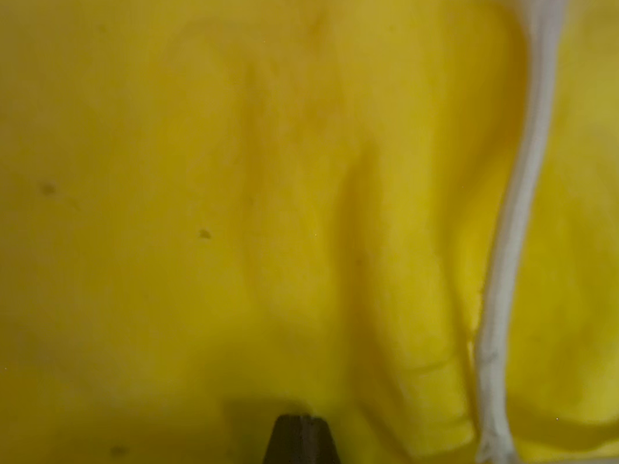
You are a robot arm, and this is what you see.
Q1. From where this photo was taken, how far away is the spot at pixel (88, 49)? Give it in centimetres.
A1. Around 11.2 centimetres.

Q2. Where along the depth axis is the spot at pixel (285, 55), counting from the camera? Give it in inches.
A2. Around 4.3 inches.

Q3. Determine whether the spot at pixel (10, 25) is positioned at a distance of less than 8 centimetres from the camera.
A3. No.

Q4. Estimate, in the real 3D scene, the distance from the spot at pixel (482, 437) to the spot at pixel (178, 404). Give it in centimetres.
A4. Around 8.1 centimetres.

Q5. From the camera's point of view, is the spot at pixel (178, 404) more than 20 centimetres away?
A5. No.

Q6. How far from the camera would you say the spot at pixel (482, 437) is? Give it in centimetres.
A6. Around 10.6 centimetres.

